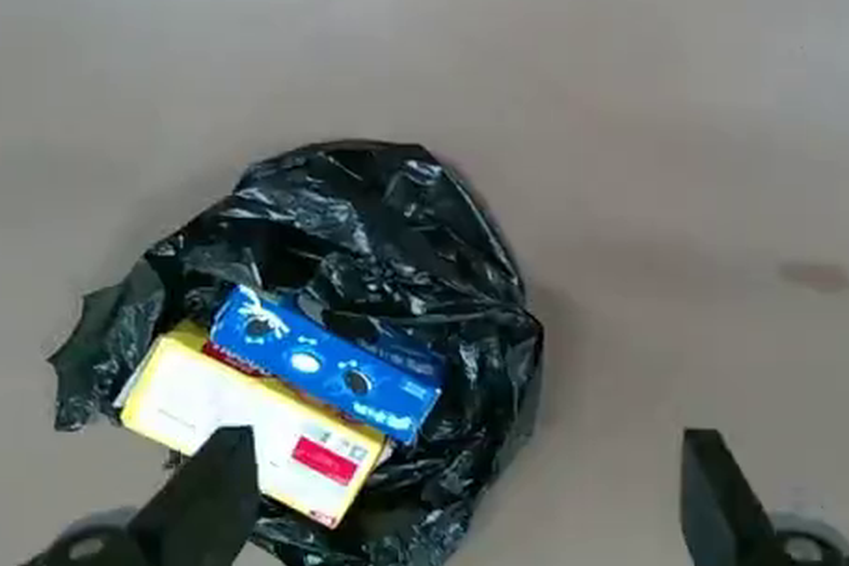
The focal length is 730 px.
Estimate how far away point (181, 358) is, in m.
0.581
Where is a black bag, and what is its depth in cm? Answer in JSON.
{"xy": [369, 228], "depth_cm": 49.3}
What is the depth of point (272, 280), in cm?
49.1
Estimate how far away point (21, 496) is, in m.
0.647
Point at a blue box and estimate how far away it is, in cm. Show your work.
Position in the image: (386, 380)
Edges: (227, 300), (433, 405)
Size in pixels = sqrt((433 - 227)^2 + (405 - 300)^2) = 231 px
Actual size: about 17.6 cm
Distance = focal length * actual size / size in pixels = 730 * 17.6 / 231 = 55.6 cm
